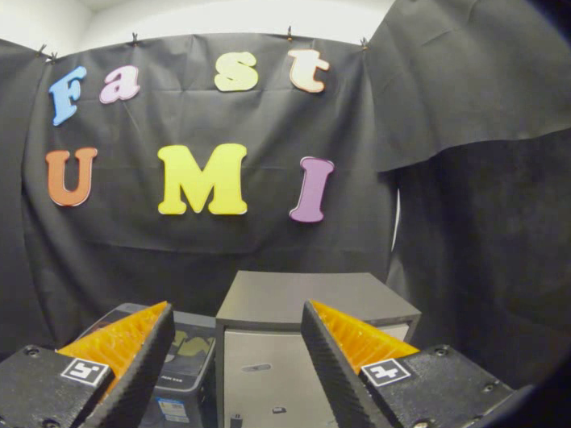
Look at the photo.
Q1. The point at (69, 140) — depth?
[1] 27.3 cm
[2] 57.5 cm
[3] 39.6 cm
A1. [3]

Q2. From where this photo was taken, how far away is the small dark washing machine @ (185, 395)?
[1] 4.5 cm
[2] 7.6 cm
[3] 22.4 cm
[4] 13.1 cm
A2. [3]

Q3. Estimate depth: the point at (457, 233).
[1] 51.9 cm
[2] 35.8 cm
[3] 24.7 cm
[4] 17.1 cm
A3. [1]

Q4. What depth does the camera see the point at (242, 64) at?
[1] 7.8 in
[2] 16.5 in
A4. [2]

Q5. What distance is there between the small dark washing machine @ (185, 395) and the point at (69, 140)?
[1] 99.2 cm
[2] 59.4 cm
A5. [2]

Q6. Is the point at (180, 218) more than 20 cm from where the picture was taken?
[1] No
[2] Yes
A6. [2]

